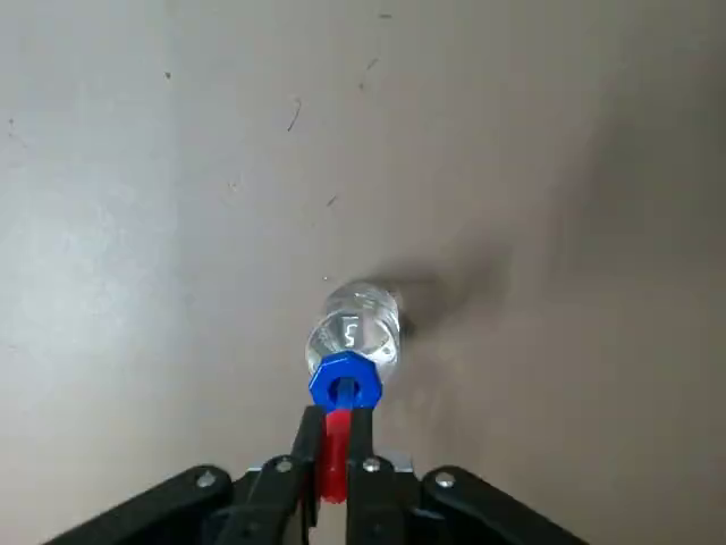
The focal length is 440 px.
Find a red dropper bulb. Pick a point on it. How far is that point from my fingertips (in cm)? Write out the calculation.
Where the fingertips would meet: at (340, 428), depth ~ 15.6 cm
Red dropper bulb: at (332, 466), depth ~ 13.4 cm
Forward = object depth - fingertip depth = 13.4 - 15.6 = -2.2 cm
Right of the fingertips ~ -0.1 cm
Down from the fingertips ~ 0.4 cm
Distance = sqrt(forward**2 + right**2 + down**2) = sqrt((-2.2)**2 + (-0.1)**2 + 0.4**2) = 2.2 cm
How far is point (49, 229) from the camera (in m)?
0.313
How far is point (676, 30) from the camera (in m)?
0.262
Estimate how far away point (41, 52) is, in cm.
28.2
